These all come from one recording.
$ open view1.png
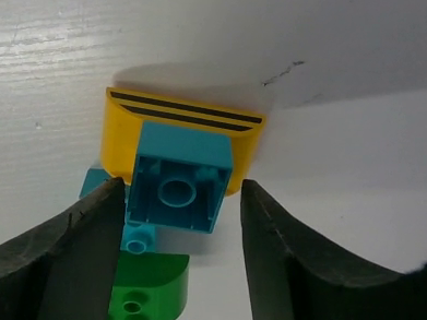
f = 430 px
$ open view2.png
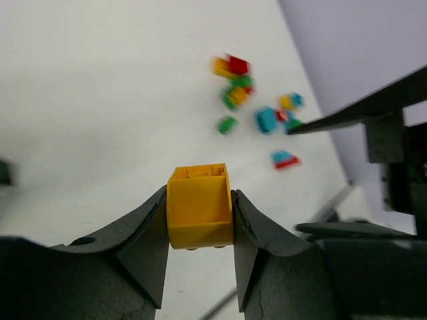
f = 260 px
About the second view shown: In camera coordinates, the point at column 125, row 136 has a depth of 0.45 m.
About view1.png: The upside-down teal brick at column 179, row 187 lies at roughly 0.15 m from the camera.
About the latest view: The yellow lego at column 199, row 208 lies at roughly 0.13 m from the camera.
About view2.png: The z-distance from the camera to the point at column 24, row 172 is 0.35 m.
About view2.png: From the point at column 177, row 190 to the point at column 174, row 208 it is 0.01 m.
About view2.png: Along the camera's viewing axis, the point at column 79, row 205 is 0.38 m out.
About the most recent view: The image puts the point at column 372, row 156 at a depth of 0.24 m.
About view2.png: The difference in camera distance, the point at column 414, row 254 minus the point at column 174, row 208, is -0.10 m.
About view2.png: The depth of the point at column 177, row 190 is 0.13 m.
